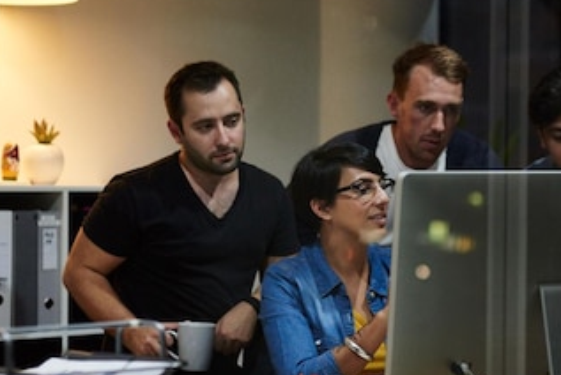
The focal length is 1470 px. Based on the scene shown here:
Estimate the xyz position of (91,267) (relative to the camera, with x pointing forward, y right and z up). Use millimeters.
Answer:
(3430, -441, -188)

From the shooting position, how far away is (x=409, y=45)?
13.8ft

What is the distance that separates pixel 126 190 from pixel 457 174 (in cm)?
141

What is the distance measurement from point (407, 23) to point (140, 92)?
36.9 inches

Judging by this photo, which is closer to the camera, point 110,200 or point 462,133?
point 462,133

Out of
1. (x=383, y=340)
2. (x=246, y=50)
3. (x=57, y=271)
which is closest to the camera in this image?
(x=383, y=340)

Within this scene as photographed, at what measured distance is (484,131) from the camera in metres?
2.32

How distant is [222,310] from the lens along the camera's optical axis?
11.4ft

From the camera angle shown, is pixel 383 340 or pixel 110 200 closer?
pixel 383 340

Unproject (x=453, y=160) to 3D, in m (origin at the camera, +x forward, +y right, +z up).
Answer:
(2.47, 0.29, 0.05)

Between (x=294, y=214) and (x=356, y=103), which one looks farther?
(x=356, y=103)

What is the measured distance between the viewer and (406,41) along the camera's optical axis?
14.0ft

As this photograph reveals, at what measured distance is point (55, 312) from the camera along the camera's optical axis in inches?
165

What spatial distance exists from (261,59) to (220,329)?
203cm

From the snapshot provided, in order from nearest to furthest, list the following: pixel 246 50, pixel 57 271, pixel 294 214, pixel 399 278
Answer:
pixel 399 278 → pixel 294 214 → pixel 57 271 → pixel 246 50

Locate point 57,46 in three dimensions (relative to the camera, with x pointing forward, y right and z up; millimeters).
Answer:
(4511, -682, 430)

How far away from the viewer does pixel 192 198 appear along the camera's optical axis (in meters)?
3.44

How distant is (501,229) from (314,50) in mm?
2925

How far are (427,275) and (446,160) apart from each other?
0.44 meters

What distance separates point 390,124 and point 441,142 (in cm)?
38

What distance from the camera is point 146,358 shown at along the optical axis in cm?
189

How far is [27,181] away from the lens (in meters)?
4.26

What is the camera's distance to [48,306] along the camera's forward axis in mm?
4179
